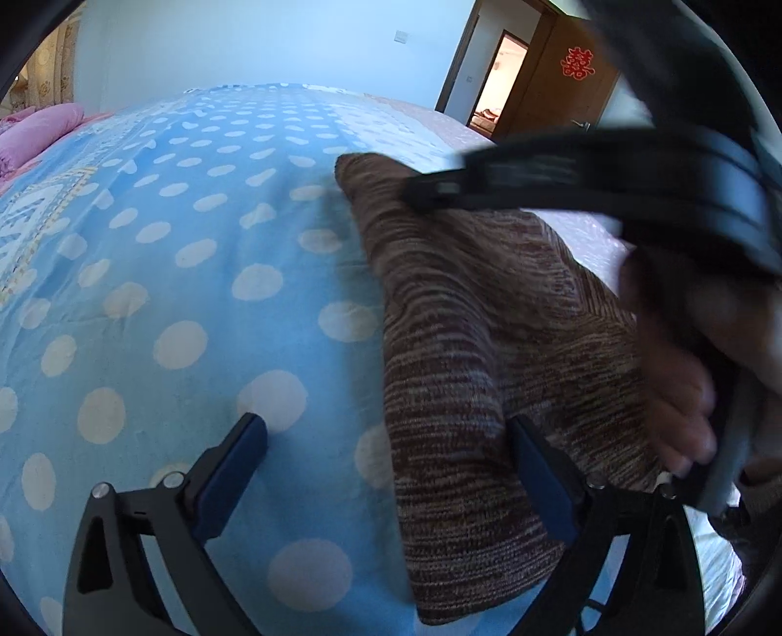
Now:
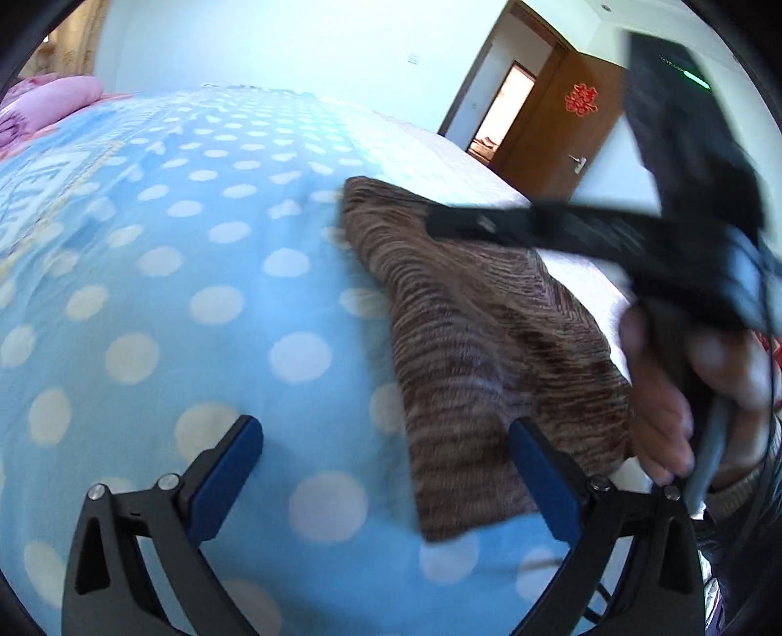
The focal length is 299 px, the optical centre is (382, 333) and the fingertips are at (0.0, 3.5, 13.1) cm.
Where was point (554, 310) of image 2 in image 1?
[582, 304]
